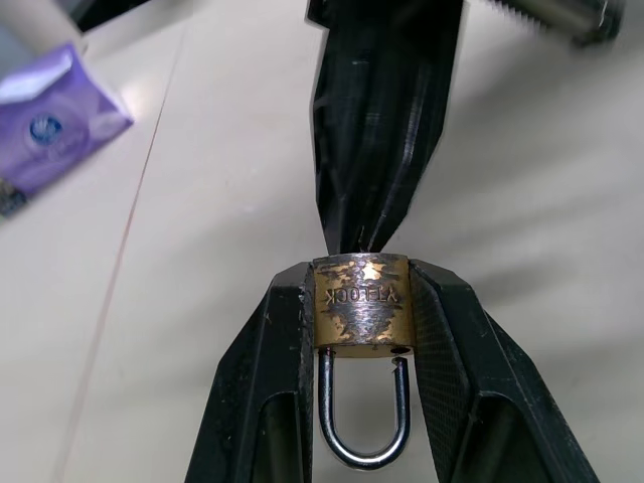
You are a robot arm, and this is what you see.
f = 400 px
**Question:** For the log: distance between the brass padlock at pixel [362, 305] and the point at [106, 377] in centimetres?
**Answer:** 18.9

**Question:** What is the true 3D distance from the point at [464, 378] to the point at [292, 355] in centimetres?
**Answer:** 2.7

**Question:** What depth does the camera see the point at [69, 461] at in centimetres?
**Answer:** 19.4

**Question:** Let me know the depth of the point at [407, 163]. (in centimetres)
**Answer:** 9.4

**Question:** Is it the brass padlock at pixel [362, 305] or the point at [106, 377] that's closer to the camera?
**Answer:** brass padlock at pixel [362, 305]

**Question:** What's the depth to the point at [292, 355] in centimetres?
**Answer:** 6.4

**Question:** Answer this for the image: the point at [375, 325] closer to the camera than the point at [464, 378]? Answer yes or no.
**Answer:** No

